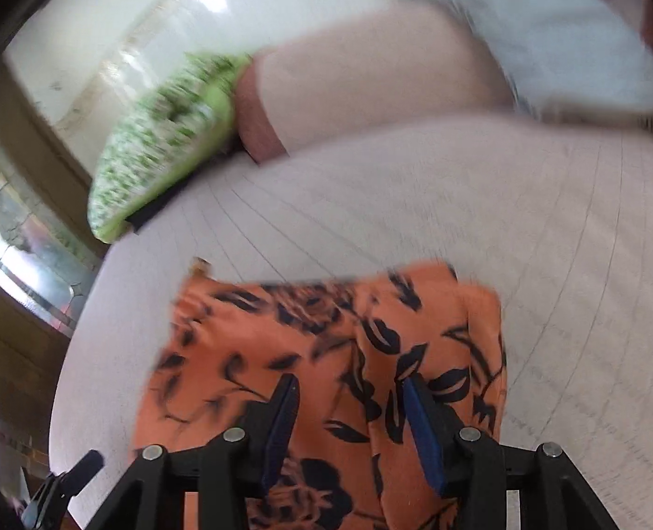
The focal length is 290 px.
- distance camera the spot at pixel (439, 217)
(Unit: m) Just the number.
= 0.230
- Is the spot at pixel (255, 321) less than 0.2 metres away from where the picture was taken?
= yes
- What's the camera's distance to the spot at pixel (573, 234) in m? Just the number.
= 0.166
- Please tell me the depth of the spot at pixel (221, 489) as seen from the camera. (Unit: m) Just the number.
= 0.048
- What's the camera's distance to the spot at pixel (499, 89) in m? Just the number.
= 0.337
- Tell me whether the spot at pixel (375, 265) is closer to the camera than the spot at pixel (200, 251).
= yes
